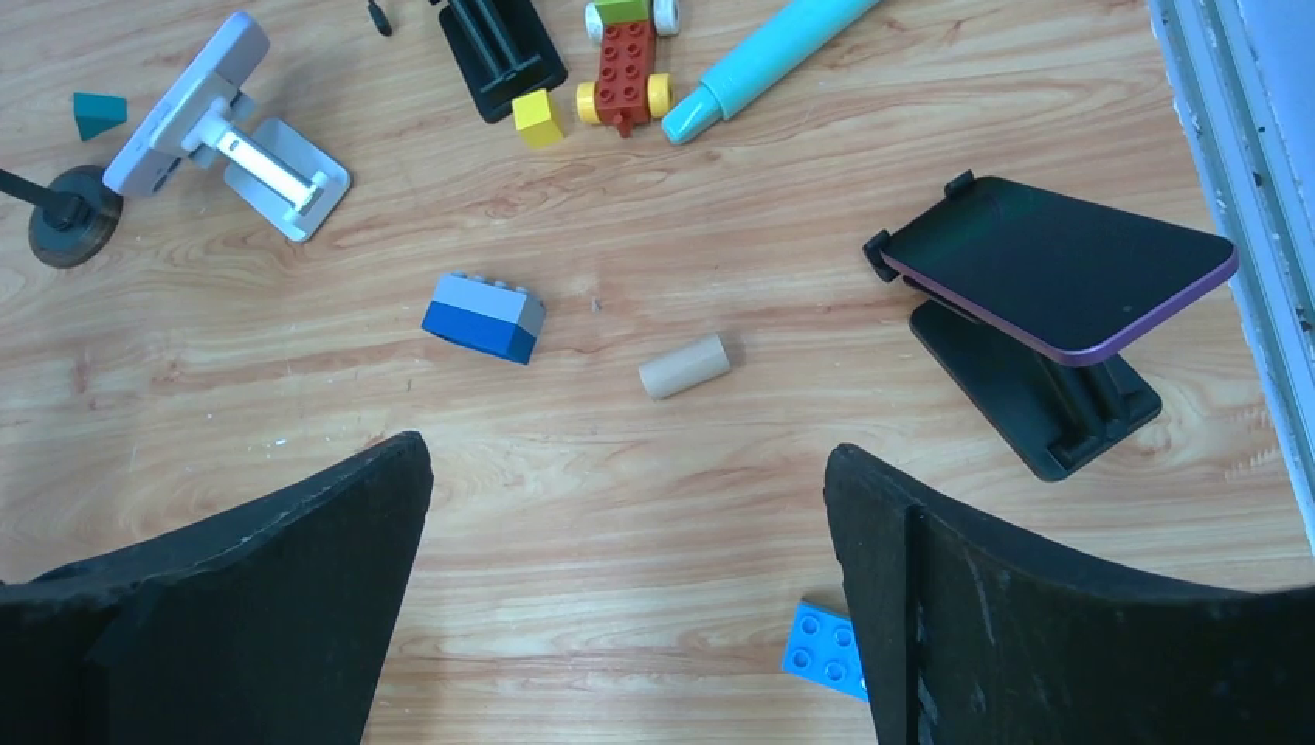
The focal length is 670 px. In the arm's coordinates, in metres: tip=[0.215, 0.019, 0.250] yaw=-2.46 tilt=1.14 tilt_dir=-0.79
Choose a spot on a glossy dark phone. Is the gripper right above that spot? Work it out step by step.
Glossy dark phone: at (1055, 263)
Where the gripper would land: (741, 505)
Offset right in the picture ≈ 0.143 m
Offset up in the picture ≈ 0.090 m
Picture right, in the arm's axes = (cos(yaw), sin(yaw)) = (cos(-2.46), sin(-2.46)) = (-0.777, -0.630)
Picture up, in the arm's axes = (-sin(yaw), cos(yaw)) = (0.630, -0.777)
Move = offset right × picture right + offset up × picture up = 0.143 × (-0.777, -0.630) + 0.090 × (0.630, -0.777) = (-0.054, -0.160) m
Goal = tip + move = (0.215, 0.019) + (-0.054, -0.160) = (0.161, -0.141) m
Length of the move = √((-0.054)² + (-0.160)²) = 0.169 m
Lined up (within 0.02 m)? 0.169 ≥ 0.02, so no
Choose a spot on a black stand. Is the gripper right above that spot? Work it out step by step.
Black stand: at (1031, 396)
Where the gripper would land: (741, 505)
Offset right in the picture ≈ 0.154 m
Offset up in the picture ≈ 0.052 m
Picture right, in the arm's axes = (cos(yaw), sin(yaw)) = (cos(-2.46), sin(-2.46)) = (-0.777, -0.630)
Picture up, in the arm's axes = (-sin(yaw), cos(yaw)) = (0.630, -0.777)
Move = offset right × picture right + offset up × picture up = 0.154 × (-0.777, -0.630) + 0.052 × (0.630, -0.777) = (-0.087, -0.137) m
Goal = tip + move = (0.215, 0.019) + (-0.087, -0.137) = (0.128, -0.118) m
Length of the move = √((-0.087)² + (-0.137)²) = 0.162 m
Lined up (within 0.02 m)? 0.162 ≥ 0.02, so no
